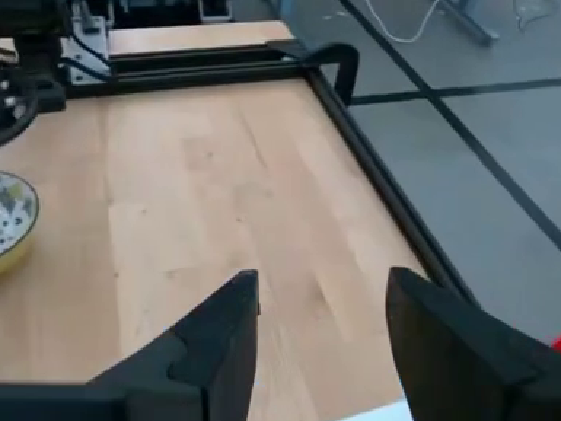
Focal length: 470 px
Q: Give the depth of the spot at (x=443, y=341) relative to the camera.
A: About 0.077 meters
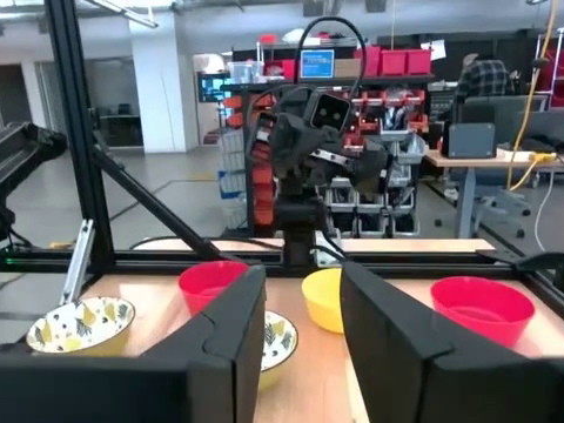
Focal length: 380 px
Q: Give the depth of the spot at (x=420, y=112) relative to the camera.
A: About 2.173 meters
